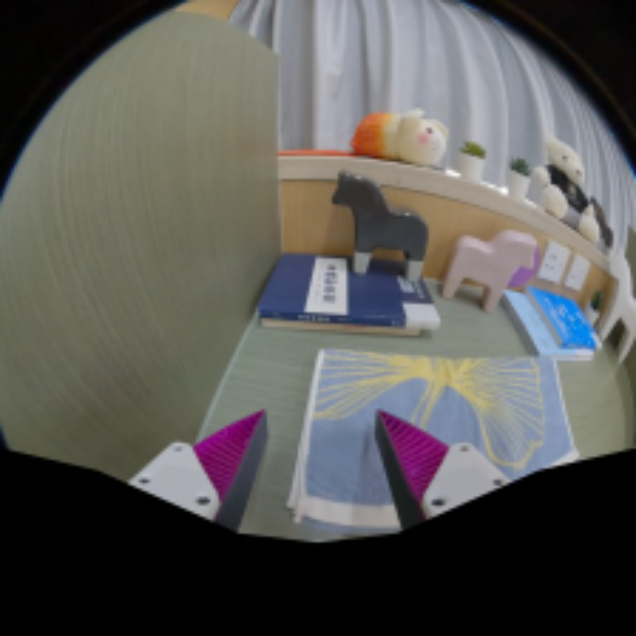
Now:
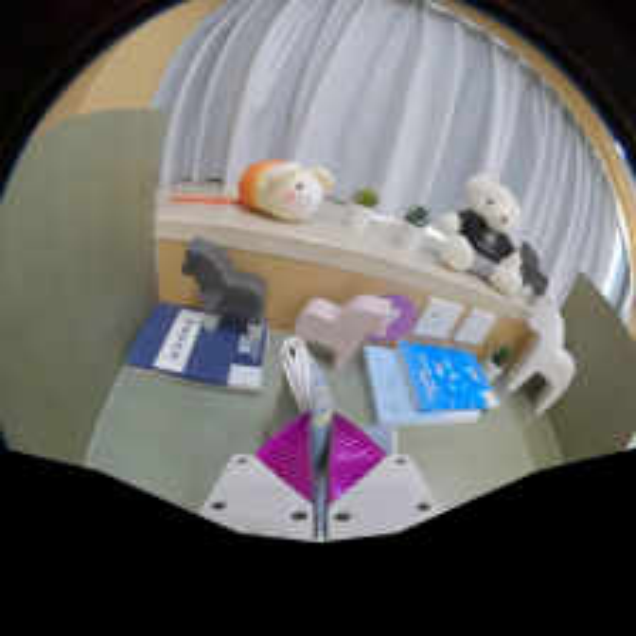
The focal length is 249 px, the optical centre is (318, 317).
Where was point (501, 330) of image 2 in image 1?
[592, 278]
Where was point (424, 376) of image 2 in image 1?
[555, 316]
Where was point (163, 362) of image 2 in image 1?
[315, 306]
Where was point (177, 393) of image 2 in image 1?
[336, 344]
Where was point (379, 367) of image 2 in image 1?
[521, 308]
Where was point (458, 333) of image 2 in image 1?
[566, 278]
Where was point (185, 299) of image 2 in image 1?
[316, 246]
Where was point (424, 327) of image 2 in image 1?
[545, 271]
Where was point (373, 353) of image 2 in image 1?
[511, 296]
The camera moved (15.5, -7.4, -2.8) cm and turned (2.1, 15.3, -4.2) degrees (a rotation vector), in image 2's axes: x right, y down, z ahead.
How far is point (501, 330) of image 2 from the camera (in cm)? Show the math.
Match in image 1: (592, 278)
Lens distortion: too large to triangulate
Depth: about 50.8 cm
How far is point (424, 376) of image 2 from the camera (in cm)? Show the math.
Match in image 1: (555, 316)
Lens distortion: too large to triangulate
Depth: about 44.7 cm
